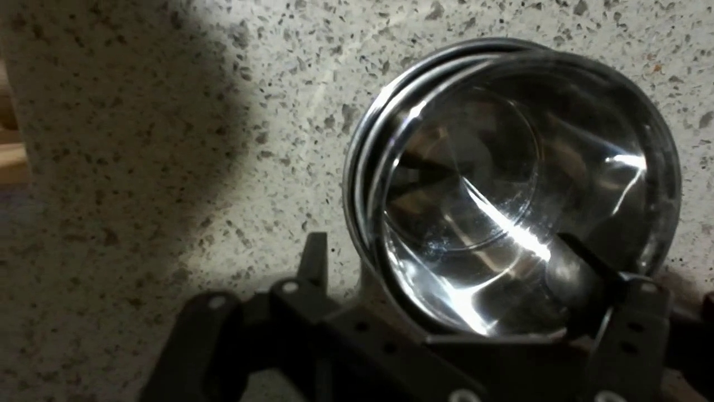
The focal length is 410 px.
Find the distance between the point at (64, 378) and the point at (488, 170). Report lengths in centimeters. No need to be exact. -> 26 centimeters
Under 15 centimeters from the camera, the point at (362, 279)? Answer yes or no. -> No
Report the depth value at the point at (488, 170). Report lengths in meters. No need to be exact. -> 0.21 meters
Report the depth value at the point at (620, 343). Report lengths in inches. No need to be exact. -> 3 inches
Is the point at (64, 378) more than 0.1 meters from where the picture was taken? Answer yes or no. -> Yes
